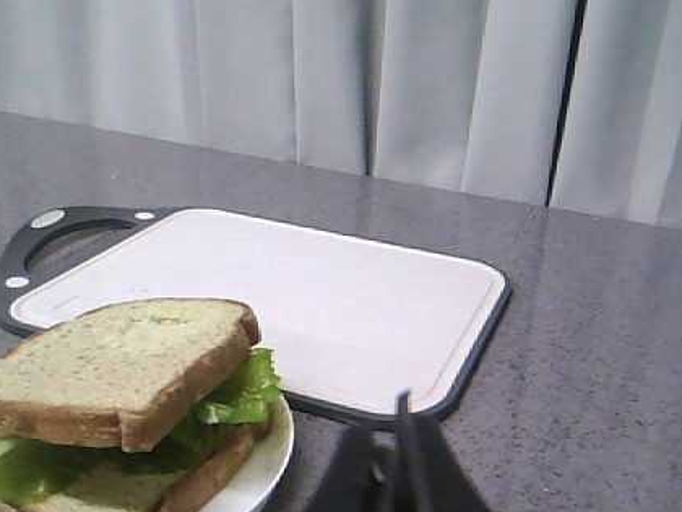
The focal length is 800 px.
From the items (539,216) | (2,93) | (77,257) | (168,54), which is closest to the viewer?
(77,257)

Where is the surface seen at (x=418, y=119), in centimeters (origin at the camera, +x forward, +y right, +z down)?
(83.7, 8.1, -14.3)

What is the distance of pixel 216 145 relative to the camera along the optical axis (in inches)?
36.73

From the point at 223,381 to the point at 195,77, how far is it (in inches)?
22.87

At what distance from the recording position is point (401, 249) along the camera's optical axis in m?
0.671

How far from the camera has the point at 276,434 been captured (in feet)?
1.388

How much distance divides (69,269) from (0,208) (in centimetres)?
16.4

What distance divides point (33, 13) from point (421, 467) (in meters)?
0.991

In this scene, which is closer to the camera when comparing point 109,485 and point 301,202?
point 109,485

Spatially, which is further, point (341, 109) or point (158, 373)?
point (341, 109)

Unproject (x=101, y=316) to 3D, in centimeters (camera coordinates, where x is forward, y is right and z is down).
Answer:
(45.0, -13.2, 3.3)

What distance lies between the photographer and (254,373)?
1.358ft

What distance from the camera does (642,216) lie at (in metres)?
0.787

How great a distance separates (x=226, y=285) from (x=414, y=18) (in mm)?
360

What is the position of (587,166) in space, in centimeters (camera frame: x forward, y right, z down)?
(78.5, 24.4, -8.9)

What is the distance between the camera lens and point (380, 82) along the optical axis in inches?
32.65

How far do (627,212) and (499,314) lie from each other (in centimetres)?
28.8

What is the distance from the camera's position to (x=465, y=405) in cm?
47.6

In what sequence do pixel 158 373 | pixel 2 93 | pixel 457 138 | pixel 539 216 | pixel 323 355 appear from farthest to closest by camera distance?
pixel 2 93
pixel 457 138
pixel 539 216
pixel 323 355
pixel 158 373

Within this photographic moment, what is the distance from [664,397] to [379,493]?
453mm

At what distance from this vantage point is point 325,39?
83.1cm

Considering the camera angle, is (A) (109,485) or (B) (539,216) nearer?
(A) (109,485)

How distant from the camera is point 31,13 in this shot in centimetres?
96.3
